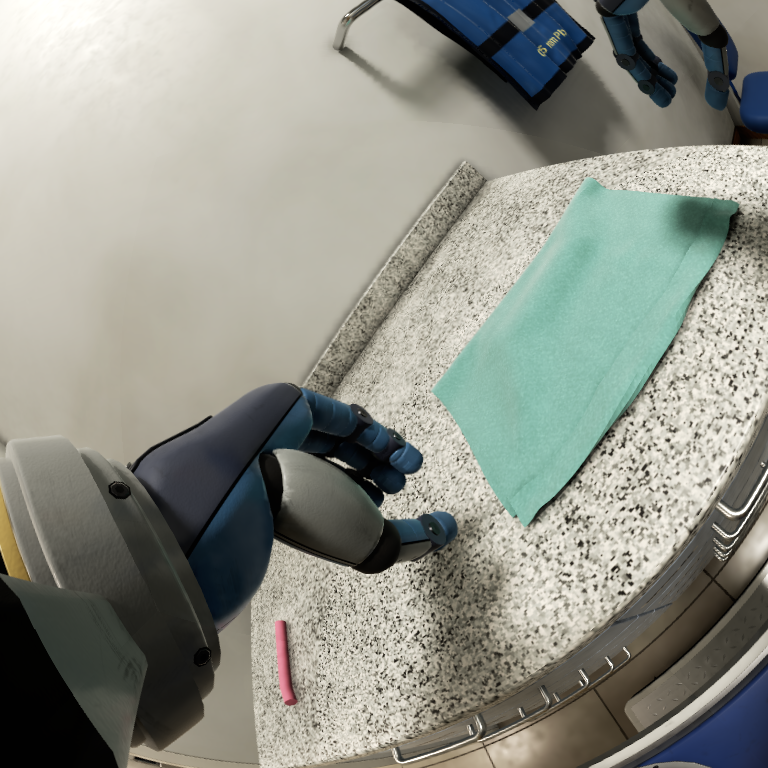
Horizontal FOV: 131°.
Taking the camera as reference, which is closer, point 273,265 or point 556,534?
point 556,534

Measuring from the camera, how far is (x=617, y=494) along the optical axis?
0.504 feet

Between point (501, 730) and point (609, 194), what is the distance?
0.68 meters

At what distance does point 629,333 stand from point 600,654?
0.52 meters

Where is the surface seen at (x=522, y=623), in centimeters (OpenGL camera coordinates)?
(8.4, -14.5, -15.5)

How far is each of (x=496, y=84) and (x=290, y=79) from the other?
42.2 cm

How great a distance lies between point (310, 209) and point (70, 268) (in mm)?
498

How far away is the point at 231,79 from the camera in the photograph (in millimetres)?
380

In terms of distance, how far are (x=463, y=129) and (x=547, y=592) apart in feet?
2.37

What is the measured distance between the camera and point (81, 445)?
0.55 m

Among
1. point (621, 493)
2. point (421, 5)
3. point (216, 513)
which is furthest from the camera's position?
point (421, 5)

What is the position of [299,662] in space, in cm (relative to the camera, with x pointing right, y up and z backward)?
(-10.0, -33.1, -29.4)

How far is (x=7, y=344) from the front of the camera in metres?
0.41

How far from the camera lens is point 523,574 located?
0.578 feet

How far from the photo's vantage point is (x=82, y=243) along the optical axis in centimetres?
41.4

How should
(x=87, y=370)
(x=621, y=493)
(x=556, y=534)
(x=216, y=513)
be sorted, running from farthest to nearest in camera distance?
(x=87, y=370)
(x=556, y=534)
(x=621, y=493)
(x=216, y=513)

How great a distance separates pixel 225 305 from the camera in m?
0.55

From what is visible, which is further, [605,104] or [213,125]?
[605,104]

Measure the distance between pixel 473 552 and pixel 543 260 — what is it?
0.889ft

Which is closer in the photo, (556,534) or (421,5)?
(556,534)

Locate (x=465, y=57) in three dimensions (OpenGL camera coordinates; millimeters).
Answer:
(169, 677, -446)

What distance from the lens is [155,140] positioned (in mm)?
389

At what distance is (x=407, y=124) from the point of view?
49.3cm
